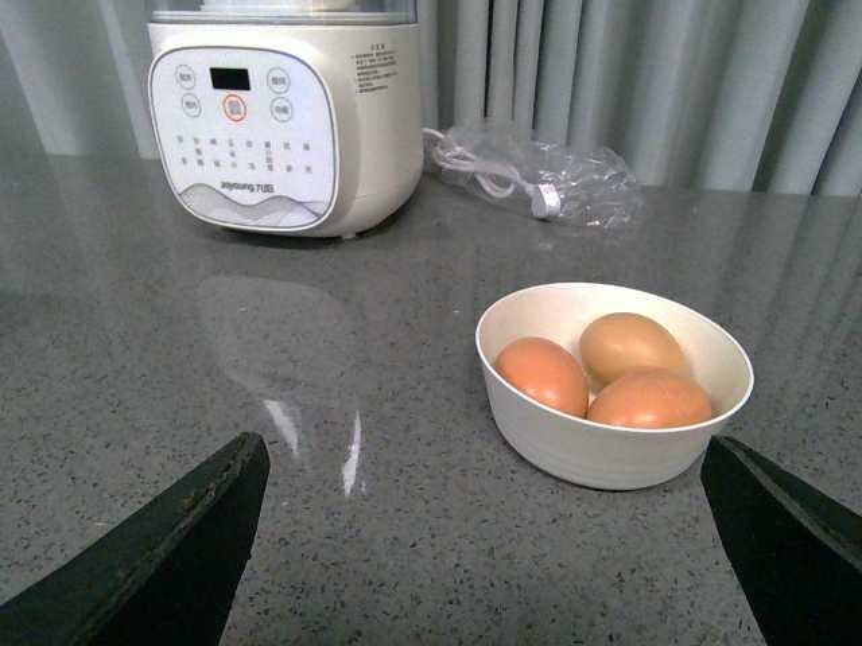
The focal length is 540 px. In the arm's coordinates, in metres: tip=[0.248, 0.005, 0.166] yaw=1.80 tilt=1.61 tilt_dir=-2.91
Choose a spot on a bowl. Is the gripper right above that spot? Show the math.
Bowl: at (613, 436)
Going straight down, the gripper lands: below the picture
Offset right in the picture: about 0.057 m
Offset up in the picture: about 0.076 m
Picture right, in the arm's axes = (cos(yaw), sin(yaw)) = (cos(1.80), sin(1.80)) = (-0.227, 0.974)
Picture up, in the arm's axes = (-sin(yaw), cos(yaw)) = (-0.974, -0.227)
Move = offset right * picture right + offset up * picture up = 0.057 * (-0.227, 0.974) + 0.076 * (-0.974, -0.227) = (-0.087, 0.038) m
New position = tip + move = (0.248, 0.005) + (-0.087, 0.038) = (0.161, 0.043) m
Distance to move = sqrt((-0.087)^2 + 0.038^2) = 0.095 m
Lined up (within 0.02 m)? 0.095 >= 0.02, so no
